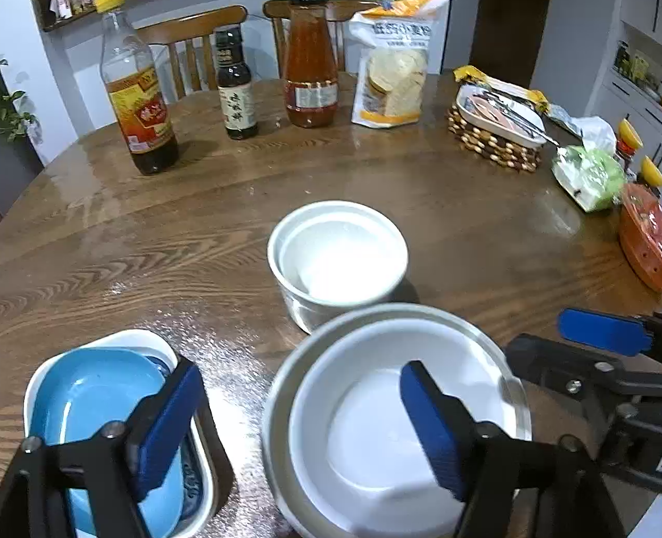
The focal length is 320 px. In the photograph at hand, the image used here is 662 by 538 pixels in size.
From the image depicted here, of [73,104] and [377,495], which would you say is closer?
[377,495]

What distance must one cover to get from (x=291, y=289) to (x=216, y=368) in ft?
0.290

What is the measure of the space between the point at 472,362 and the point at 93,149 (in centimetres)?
60.7

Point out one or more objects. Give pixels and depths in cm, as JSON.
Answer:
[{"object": "blue plate", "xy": [96, 410], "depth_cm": 16.4}, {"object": "stacked white bowls", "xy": [386, 441], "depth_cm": 17.6}, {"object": "tabletop", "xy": [433, 187], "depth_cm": 33.8}]

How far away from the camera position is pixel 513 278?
10.44 inches

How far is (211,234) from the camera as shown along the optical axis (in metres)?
0.284

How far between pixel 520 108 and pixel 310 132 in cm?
34.9

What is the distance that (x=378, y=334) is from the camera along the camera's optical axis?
17.1 cm

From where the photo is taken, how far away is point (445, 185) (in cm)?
34.3

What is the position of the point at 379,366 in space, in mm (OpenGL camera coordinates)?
(30, -59, -187)

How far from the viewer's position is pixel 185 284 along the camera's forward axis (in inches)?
9.73

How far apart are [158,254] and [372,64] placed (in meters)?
0.338

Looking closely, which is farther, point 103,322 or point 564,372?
point 103,322

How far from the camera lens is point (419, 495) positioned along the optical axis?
0.143 m

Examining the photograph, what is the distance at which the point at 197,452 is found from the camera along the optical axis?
15.1cm

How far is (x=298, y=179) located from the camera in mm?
336

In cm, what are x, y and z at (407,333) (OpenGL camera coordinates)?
(4.3, -3.6, -17.2)

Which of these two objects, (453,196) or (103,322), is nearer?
(103,322)
